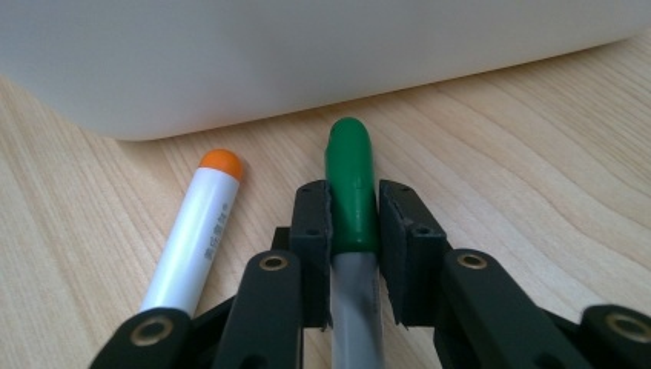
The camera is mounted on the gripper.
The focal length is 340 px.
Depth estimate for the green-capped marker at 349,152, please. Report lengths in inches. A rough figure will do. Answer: About 4 in
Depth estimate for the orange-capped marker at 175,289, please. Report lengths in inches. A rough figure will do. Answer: About 4 in
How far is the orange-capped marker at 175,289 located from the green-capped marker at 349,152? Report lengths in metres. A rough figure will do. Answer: About 0.06 m
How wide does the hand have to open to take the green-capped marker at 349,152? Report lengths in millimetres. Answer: About 13 mm
